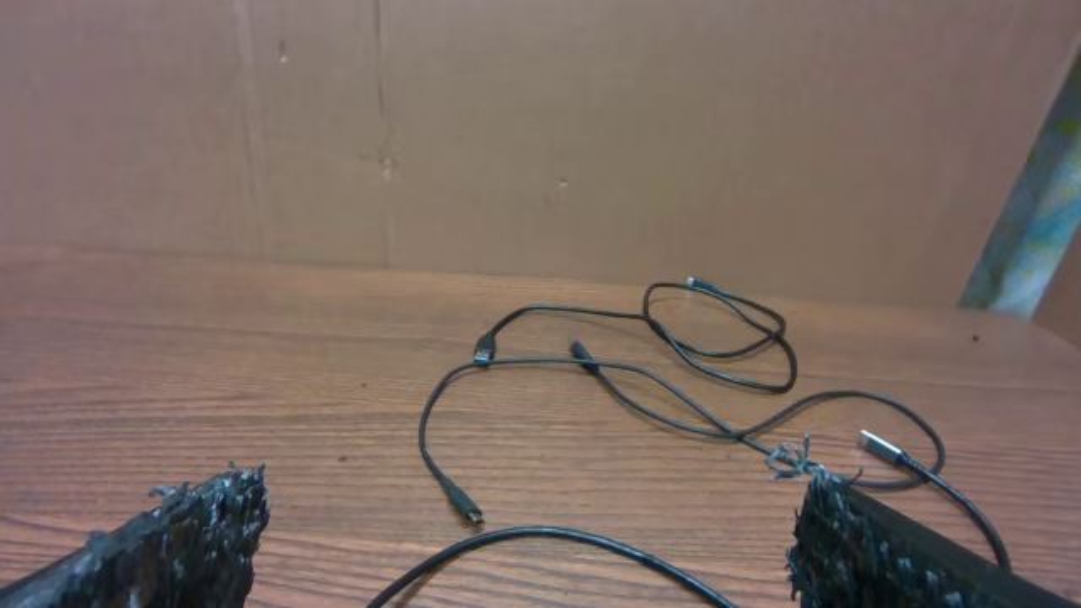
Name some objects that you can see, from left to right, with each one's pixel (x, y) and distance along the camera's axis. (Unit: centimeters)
black cable: [436, 561]; 28.7 cm
black cable: [874, 445]; 38.7 cm

